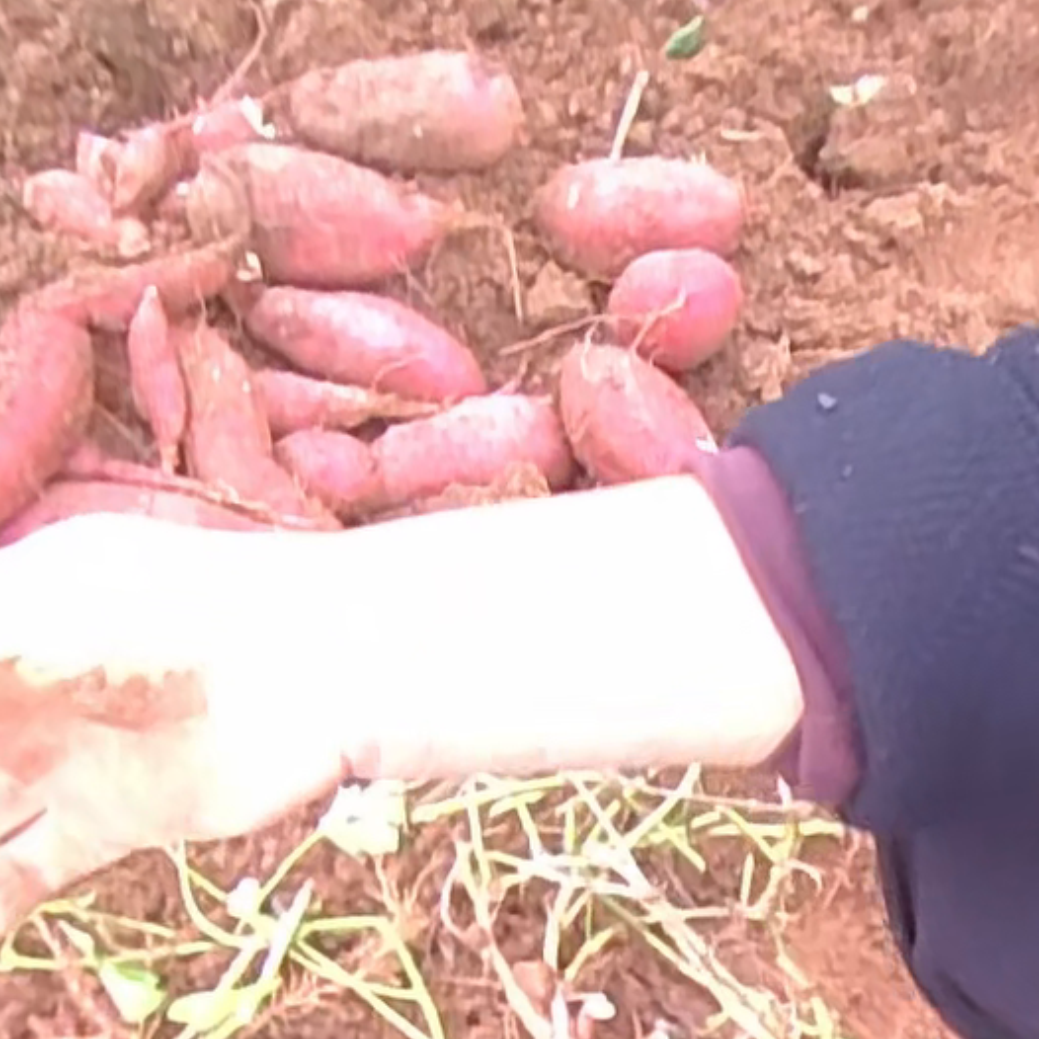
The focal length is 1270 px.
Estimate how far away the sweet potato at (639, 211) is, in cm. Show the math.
Edges: (539, 232), (742, 189)
Physical size ≈ 14.0 cm
Size in the image = √((742 − 539)² + (232 − 189)²) = 208 px
Depth = focal length × physical size ÷ size in the image = 1270 × 14.0 ÷ 208 = 85.5 cm
